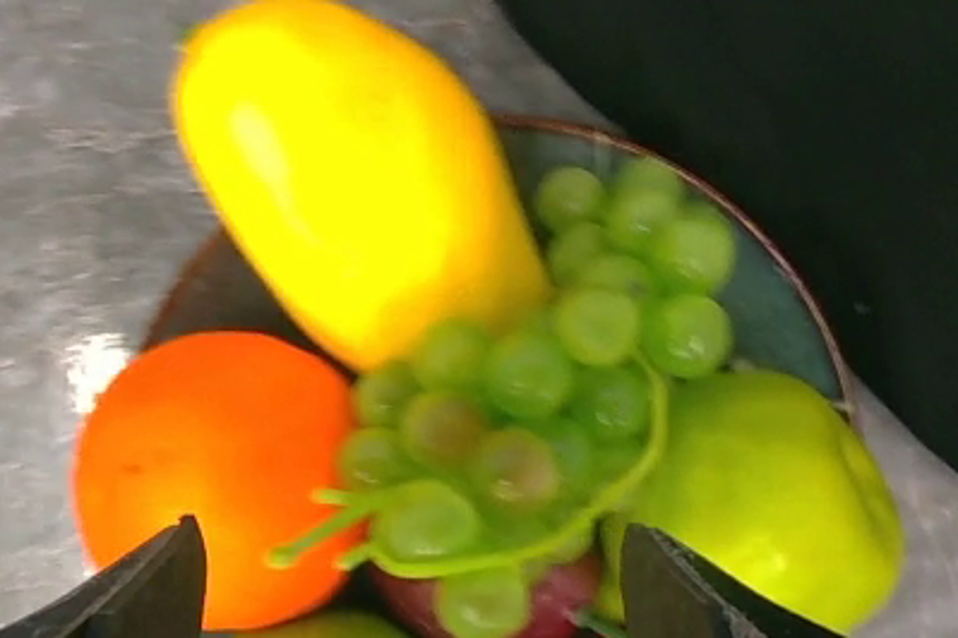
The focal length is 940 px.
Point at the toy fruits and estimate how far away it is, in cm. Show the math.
Pixel: (210, 473)
Opposite edges: (216, 332), (216, 629)
Span in the image = 629 − 332 = 297 px
Real span ≈ 7.1 cm
Distance from the camera = focal length × real span ÷ span in the image = 940 × 7.1 ÷ 297 = 22.5 cm
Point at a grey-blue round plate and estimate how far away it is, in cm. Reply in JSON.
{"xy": [786, 329], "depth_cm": 26.0}
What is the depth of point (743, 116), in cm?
24.9
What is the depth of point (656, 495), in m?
0.219
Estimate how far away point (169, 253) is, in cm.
28.3
